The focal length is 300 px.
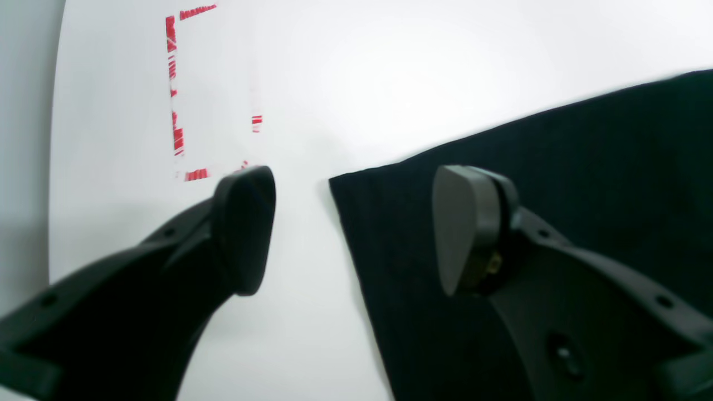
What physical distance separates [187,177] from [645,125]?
1.061 ft

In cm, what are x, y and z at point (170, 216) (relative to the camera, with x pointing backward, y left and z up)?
(-25.2, 16.0, -1.1)

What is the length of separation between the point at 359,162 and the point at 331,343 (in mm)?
127

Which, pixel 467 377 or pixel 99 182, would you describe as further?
pixel 99 182

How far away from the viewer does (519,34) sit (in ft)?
0.647

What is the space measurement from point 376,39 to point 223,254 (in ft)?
0.658

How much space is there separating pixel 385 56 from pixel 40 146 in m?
0.388

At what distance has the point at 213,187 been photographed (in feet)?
0.801

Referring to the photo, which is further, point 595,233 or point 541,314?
point 595,233

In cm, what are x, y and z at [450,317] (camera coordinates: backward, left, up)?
(-19.2, -5.6, -7.2)

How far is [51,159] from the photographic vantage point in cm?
30.0

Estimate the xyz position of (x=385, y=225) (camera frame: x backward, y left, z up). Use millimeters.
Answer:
(-207, -16, -15)

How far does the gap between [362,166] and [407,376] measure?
142mm

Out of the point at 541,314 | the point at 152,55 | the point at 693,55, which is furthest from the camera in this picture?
the point at 152,55

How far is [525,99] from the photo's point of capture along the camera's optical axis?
19.3 cm

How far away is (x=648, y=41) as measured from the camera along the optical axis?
0.179 m

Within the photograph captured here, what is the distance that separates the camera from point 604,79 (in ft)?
0.600

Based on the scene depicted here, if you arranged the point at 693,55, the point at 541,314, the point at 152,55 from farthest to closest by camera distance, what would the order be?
1. the point at 152,55
2. the point at 693,55
3. the point at 541,314

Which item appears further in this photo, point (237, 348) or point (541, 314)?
point (237, 348)

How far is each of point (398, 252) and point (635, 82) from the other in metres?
0.177

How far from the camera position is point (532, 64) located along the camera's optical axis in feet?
0.634

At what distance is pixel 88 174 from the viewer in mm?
283

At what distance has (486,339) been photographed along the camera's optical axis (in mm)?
186
